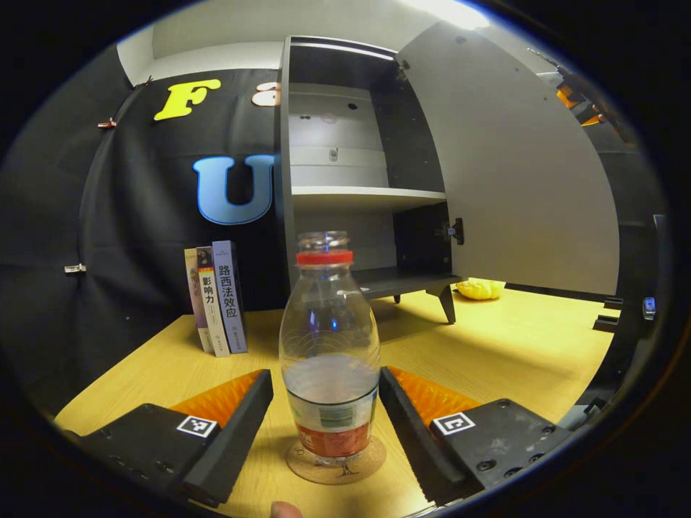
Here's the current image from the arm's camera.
> How far away from the viewer does the spot at (247, 334) sit in m?
Approx. 0.538 m
> When you look at this photo, can you tell me which of the two, the spot at (380, 310) or the spot at (463, 109), is positioned farther away from the camera that took it?
The spot at (380, 310)
> distance camera the spot at (172, 140)
I need it in m.
Approx. 0.598 m
> What depth would a depth sensor at the camera report for the spot at (382, 196) in m?
Approx. 0.416 m
> Estimate the camera's range to the spot at (430, 347). I need it in m.
Approx. 0.411 m
> How far is the spot at (341, 141) from where the picture was taken in m?
Approx. 0.677 m
